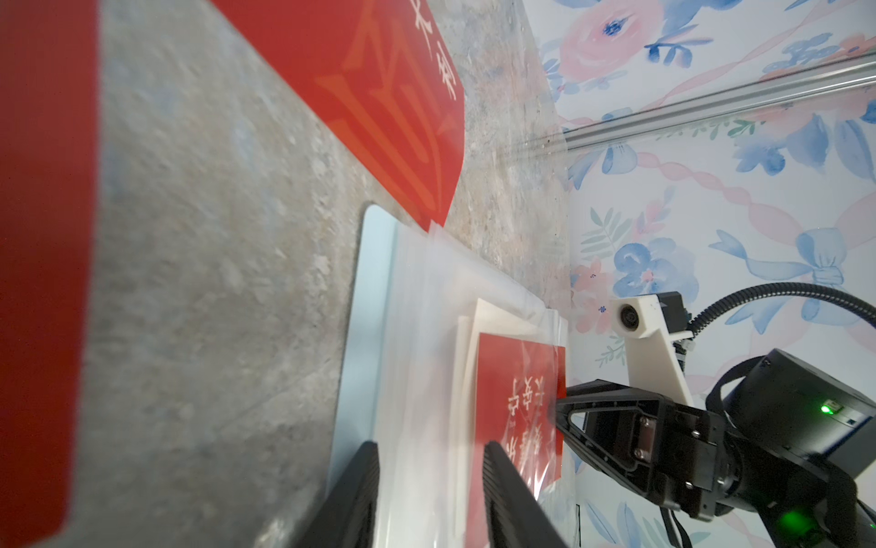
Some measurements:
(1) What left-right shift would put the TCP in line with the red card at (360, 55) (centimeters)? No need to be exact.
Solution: Best guess: 2 cm left.
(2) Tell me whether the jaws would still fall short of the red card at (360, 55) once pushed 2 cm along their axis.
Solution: Yes
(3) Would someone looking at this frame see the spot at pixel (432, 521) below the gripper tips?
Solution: Yes.
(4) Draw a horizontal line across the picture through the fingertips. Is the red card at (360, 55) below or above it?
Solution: The red card at (360, 55) appears above the fingertips in the picture.
